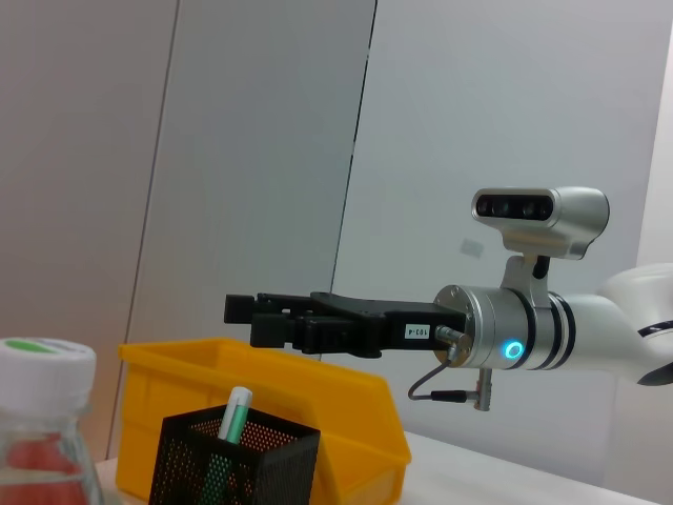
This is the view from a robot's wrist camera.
**Question:** I'd like to know how much farther point column 638, row 83 is than point column 64, row 155 from where the camera is. No need to be exact.
**Answer:** approximately 31 centimeters

**Question:** Which lies at the greater depth: point column 574, row 167 or point column 90, row 113?
**Answer:** point column 574, row 167

**Question:** how much further is point column 371, row 144 than point column 591, row 398 from the cam
No need to be exact.
**Answer:** approximately 14 centimeters

**Question:** How far is point column 151, row 109 from where the picture was taken? No need to be exact.
**Answer:** approximately 60 centimeters

